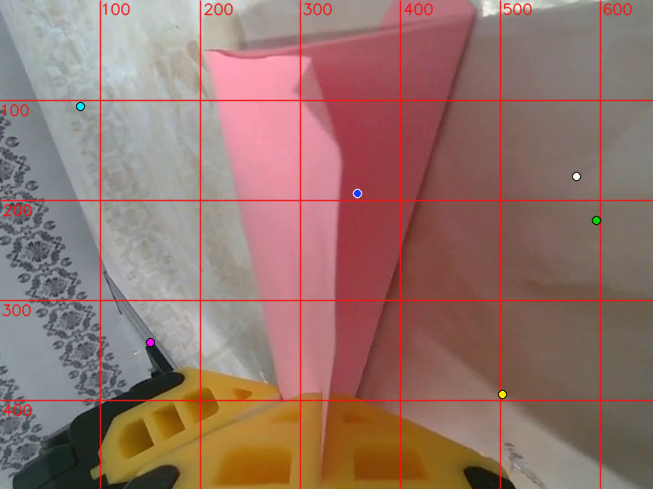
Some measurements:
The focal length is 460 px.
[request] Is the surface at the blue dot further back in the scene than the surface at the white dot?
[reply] Yes
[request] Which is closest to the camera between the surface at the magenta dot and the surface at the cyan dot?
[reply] The surface at the cyan dot
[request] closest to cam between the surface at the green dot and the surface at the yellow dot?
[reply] The surface at the green dot
